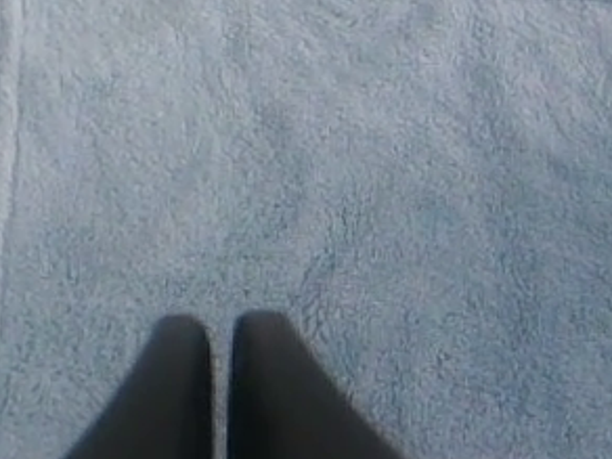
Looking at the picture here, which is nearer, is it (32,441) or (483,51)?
(32,441)

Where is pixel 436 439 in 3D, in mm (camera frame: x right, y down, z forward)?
(32, 52, 267)

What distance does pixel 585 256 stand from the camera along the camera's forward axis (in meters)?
0.30

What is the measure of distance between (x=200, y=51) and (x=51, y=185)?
6.2 cm

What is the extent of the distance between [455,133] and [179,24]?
88mm

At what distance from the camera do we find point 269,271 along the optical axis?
0.27m

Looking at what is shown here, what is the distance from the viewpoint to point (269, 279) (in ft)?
0.90

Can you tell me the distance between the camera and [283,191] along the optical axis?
28.5 centimetres

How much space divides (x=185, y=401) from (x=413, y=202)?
0.675 feet

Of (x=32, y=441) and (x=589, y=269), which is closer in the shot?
(x=32, y=441)

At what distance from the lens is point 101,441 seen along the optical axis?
0.286 feet

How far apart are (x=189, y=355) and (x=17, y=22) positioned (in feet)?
0.68

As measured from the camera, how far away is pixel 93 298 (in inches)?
10.16

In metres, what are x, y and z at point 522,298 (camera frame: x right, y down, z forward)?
(0.059, 0.019, 0.290)

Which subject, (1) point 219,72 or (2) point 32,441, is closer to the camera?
(2) point 32,441

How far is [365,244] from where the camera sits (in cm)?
28.5

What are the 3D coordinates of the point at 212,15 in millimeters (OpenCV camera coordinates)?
(-28, -64, 303)

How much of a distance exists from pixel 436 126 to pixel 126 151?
3.65 inches

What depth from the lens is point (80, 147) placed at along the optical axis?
27.5 centimetres

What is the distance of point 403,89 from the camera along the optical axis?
310 millimetres

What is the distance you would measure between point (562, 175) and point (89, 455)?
248 millimetres
